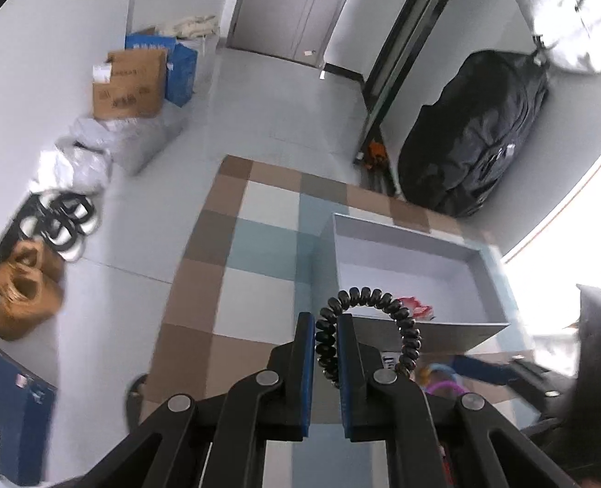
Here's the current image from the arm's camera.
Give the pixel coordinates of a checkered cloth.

(232, 271)

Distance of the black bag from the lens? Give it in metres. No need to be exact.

About 0.44m

